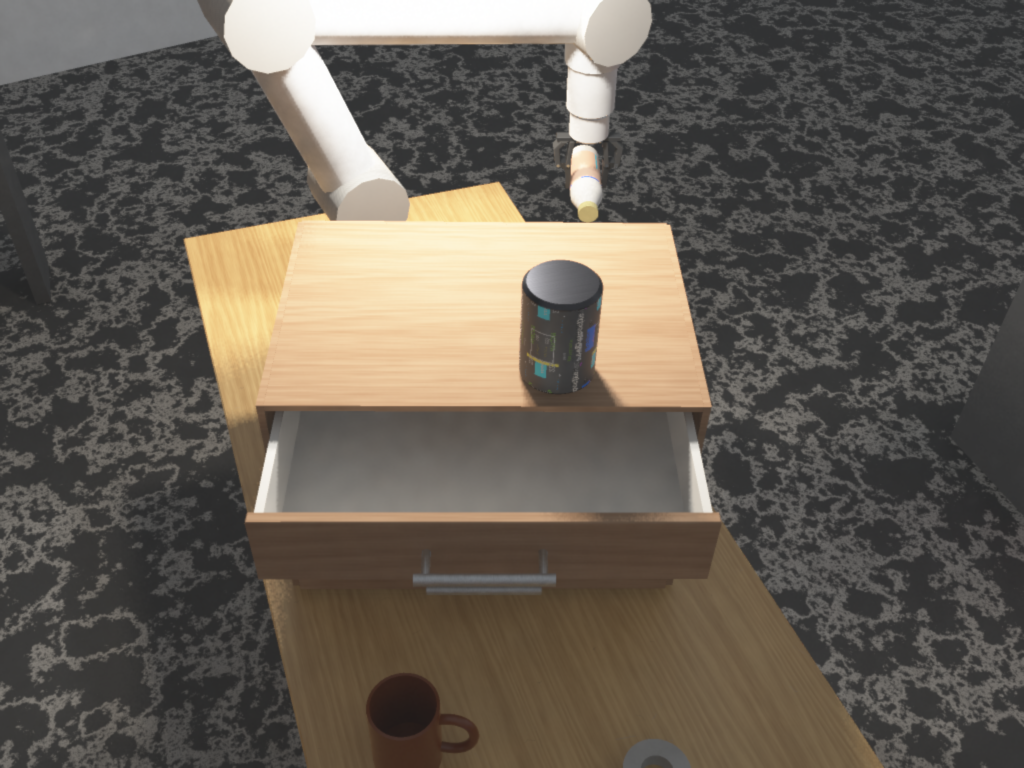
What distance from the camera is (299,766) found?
1669mm

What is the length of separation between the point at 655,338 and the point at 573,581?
0.293 m

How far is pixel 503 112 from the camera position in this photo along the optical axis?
326.7cm

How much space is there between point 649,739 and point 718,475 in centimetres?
120.3

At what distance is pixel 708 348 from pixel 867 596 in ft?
2.419

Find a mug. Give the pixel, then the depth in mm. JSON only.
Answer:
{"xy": [409, 716], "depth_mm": 1016}

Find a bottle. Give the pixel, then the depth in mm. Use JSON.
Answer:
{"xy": [585, 182], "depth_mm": 1545}

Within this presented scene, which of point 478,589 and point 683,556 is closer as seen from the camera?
point 683,556

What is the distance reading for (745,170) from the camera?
9.989 ft

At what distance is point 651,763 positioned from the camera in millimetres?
1000

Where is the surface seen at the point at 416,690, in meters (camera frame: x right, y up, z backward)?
(-0.092, -0.294, -0.979)

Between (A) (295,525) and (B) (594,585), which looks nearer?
(A) (295,525)

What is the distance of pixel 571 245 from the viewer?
1.149 m

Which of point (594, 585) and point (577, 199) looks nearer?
point (594, 585)

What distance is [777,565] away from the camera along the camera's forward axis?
1.987m

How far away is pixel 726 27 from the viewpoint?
12.367ft

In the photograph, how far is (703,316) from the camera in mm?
2539

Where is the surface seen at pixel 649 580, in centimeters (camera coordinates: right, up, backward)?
(15.3, -21.8, -113.3)

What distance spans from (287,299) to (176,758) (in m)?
0.982
